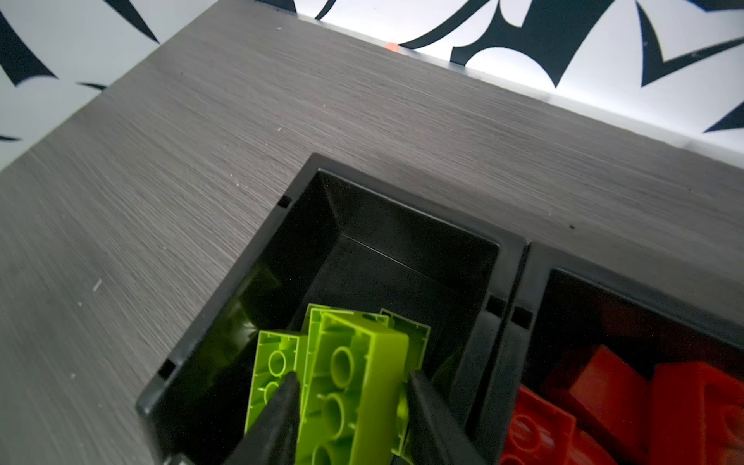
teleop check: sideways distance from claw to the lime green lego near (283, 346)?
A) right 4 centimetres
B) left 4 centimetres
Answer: B
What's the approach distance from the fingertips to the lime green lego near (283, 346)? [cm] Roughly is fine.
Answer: 4 centimetres
